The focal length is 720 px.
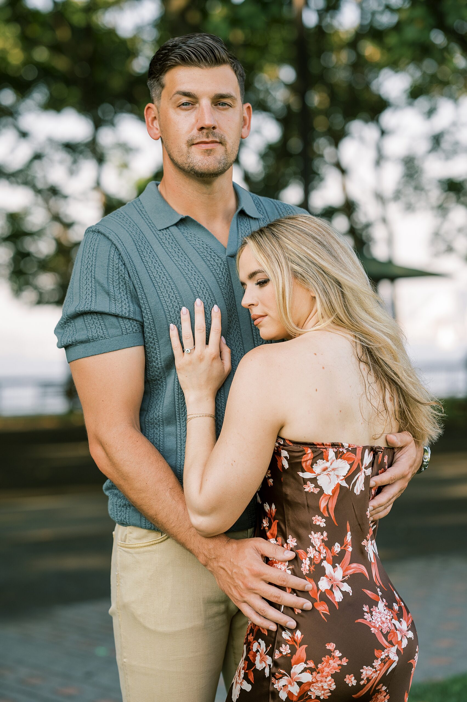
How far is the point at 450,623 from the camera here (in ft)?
17.6

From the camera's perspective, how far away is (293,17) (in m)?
10.6

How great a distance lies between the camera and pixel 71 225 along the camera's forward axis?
20.9 metres

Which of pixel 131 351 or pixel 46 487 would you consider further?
pixel 46 487

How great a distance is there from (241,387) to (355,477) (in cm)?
41

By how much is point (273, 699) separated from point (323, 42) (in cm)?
1717

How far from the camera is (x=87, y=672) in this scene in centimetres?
458

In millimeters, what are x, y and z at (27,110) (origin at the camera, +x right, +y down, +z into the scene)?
(-5370, -6283, 18781)

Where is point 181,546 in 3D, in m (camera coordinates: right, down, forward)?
(-0.17, 0.64, 2.34)

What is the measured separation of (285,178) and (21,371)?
37.5 meters

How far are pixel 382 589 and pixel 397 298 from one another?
18172 mm

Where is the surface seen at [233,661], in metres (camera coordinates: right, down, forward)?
(0.00, 1.09, 2.53)

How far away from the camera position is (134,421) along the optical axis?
2271 mm

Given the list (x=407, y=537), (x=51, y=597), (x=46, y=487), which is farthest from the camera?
(x=46, y=487)

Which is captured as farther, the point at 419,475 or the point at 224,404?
the point at 419,475

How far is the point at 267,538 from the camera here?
2100mm

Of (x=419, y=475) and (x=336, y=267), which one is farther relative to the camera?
(x=419, y=475)

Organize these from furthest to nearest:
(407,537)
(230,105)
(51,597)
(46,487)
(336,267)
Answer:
(46,487)
(407,537)
(51,597)
(230,105)
(336,267)

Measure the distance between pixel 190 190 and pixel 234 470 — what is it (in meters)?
1.09

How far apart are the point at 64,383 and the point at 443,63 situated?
2167cm

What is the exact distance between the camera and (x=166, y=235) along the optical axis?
8.15ft

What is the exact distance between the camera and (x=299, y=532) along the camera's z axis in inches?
78.2

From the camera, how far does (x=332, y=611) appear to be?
6.27 ft
